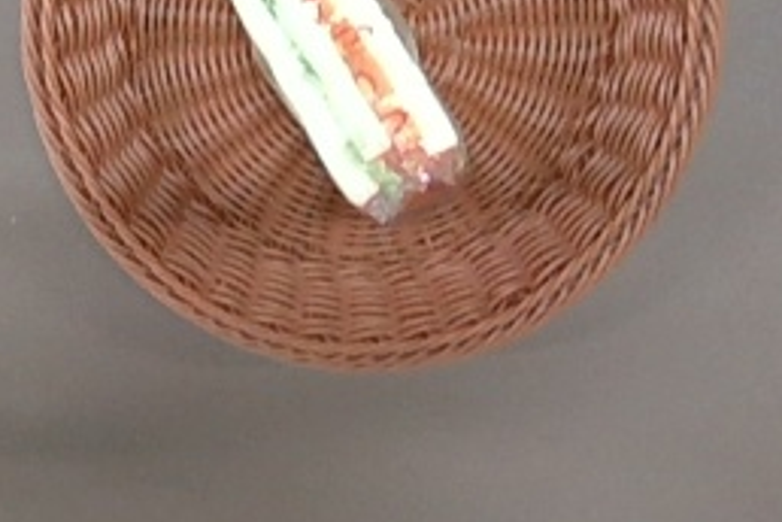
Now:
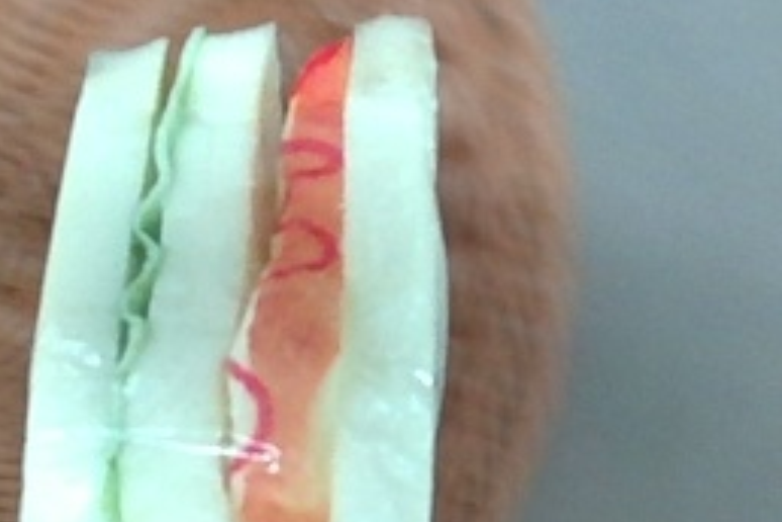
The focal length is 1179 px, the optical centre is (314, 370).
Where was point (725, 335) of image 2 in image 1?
out of view
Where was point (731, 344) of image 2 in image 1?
out of view
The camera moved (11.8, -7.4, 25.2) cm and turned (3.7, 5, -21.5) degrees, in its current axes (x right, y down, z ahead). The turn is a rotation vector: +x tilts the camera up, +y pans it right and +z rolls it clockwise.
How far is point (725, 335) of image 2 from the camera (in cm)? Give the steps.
Match in image 1: out of view, so can't triangulate
Depth: about 30.3 cm
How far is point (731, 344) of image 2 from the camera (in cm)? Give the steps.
Match in image 1: out of view, so can't triangulate
Depth: about 30.4 cm
